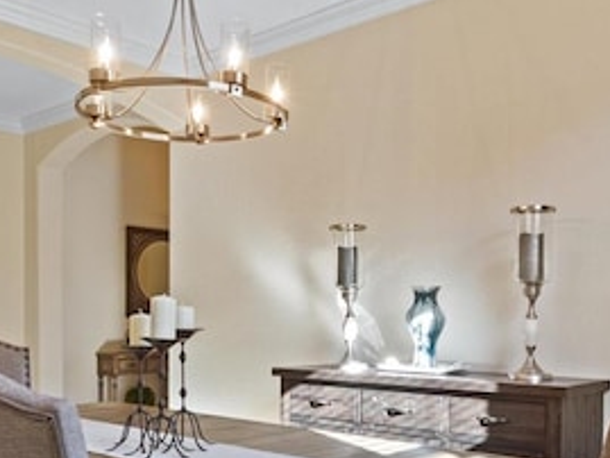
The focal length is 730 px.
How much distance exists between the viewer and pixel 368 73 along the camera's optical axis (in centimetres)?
381

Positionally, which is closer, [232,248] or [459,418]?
[459,418]

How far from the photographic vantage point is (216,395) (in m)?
4.36

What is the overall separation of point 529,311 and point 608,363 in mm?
368

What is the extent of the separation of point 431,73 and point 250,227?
1.40 meters

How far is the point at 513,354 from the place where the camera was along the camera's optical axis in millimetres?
3094

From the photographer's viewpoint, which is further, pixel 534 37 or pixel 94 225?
pixel 94 225

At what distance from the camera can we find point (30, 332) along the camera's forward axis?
5.73 m

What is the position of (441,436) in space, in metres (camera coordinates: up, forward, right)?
(-0.81, 2.76, 0.53)

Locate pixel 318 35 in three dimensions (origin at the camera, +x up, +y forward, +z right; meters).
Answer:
(1.03, 4.05, 0.08)

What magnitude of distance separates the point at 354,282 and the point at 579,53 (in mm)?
1374

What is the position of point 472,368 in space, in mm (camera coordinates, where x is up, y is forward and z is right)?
(-619, 3160, 742)

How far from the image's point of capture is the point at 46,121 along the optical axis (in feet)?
18.8

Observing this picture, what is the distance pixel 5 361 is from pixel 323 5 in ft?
7.57

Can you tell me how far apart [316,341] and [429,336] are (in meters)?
0.89

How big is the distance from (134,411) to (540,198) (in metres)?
1.87

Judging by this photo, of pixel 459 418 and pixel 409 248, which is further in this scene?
pixel 409 248

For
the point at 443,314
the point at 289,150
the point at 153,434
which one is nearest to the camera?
the point at 153,434

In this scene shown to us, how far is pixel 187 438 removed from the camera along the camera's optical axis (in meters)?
2.29

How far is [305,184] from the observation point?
13.3 feet

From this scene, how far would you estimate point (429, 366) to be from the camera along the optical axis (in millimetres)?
3119

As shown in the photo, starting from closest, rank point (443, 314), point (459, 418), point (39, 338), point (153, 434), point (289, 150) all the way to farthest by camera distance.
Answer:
point (153, 434), point (459, 418), point (443, 314), point (289, 150), point (39, 338)

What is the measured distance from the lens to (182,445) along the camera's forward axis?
2144 millimetres
